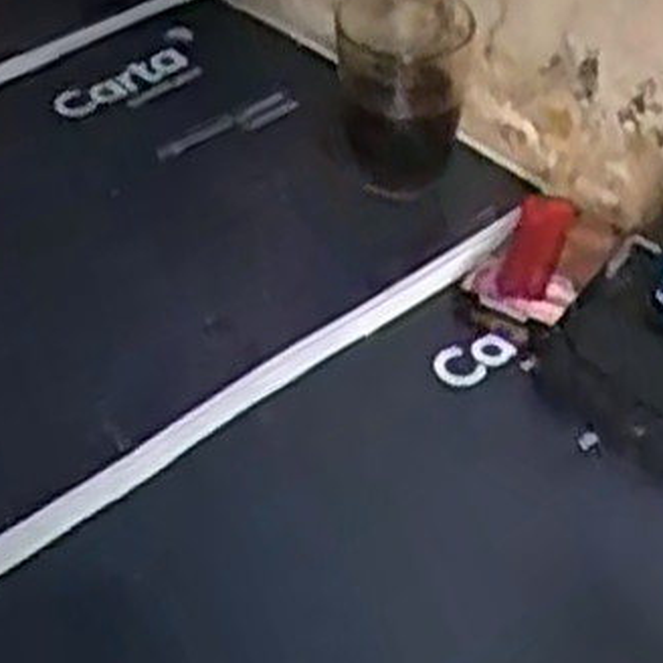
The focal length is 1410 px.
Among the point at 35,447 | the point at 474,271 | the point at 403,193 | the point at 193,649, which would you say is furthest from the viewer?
the point at 35,447

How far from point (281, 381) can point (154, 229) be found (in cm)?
20.9

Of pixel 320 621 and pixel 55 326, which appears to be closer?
pixel 320 621

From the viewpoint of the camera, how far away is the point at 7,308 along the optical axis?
808mm

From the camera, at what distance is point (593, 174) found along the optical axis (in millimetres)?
757

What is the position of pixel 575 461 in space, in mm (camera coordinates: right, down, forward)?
(105, 56, 605)

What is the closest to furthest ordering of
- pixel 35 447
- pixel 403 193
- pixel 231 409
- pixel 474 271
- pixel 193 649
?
pixel 193 649, pixel 231 409, pixel 474 271, pixel 403 193, pixel 35 447

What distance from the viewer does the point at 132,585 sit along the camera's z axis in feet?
1.839

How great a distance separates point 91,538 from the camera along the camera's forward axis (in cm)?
56.6

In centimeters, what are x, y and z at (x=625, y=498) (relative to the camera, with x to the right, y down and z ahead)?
(12.4, 7.0, 58.8)

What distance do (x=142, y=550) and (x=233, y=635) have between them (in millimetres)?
50

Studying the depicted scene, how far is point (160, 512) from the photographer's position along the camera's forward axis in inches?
22.79

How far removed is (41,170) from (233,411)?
25.8cm

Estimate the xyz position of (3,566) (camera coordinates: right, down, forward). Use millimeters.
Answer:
(-125, 90, 556)

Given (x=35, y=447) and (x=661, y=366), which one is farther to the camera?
(x=35, y=447)

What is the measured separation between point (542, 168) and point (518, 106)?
40mm

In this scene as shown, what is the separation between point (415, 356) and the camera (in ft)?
2.119

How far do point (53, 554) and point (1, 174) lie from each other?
0.306m

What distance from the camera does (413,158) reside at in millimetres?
750

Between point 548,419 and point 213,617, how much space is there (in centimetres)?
17.1

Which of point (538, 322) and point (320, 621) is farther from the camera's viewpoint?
point (538, 322)

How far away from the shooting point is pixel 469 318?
0.662 meters

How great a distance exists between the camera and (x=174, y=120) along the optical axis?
0.826m
